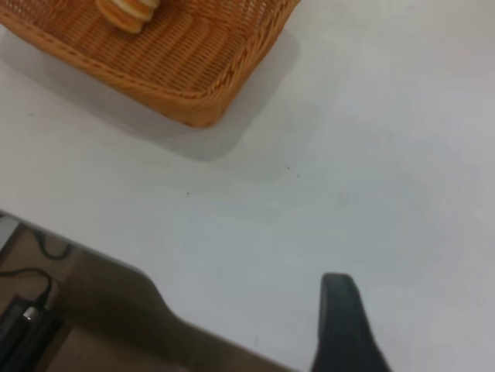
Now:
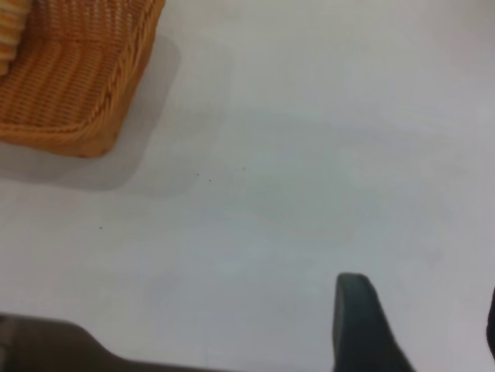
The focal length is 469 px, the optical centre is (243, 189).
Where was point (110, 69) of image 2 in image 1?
[231, 50]
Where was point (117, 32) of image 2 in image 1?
[247, 17]
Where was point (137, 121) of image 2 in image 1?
[244, 104]
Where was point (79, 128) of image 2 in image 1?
[197, 96]
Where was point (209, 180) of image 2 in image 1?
[298, 177]
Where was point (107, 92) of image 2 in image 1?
[230, 70]
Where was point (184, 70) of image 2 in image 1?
[299, 67]
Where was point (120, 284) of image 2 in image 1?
[193, 250]
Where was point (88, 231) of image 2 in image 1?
[176, 194]
